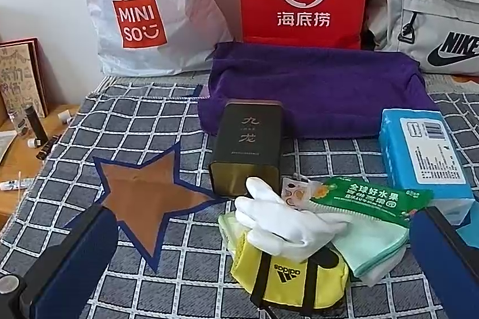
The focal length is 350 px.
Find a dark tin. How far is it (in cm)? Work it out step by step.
Location: (248, 150)
Edge pixels: (210, 148), (281, 151)
Size in the image = √((281 − 210)² + (151 − 148)²) = 71 px
True size ≈ 8.1 cm
Depth = focal length × true size / size in the image = 350 × 8.1 / 71 = 39.9 cm
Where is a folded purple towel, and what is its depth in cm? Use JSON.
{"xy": [316, 87], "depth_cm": 59.8}
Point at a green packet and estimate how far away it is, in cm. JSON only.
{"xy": [370, 198], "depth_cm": 35.6}
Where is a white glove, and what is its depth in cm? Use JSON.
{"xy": [285, 218], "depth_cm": 30.0}
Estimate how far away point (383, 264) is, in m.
0.303
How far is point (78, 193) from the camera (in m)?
0.402
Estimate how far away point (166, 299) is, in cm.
30.4
